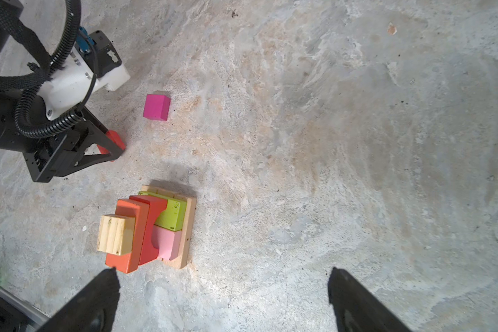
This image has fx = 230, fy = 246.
(1) With pixel x growing to the right, is the gripper's x-coordinate smaller or larger than the lime-green brick seen at (170, 219)'s in the camera image?
Solution: larger
(2) If the photo were read like a map with north at the top, which of the magenta cube seen at (156, 108) or the lime-green brick seen at (170, 219) would be further south?
Solution: the lime-green brick
(3) Should the camera swing right or left to bring the lime-green brick seen at (170, 219) toward the centre of the view?
Solution: left
(4) Would cropping away the left half of this picture keep the magenta cube seen at (156, 108) in view?
Solution: no
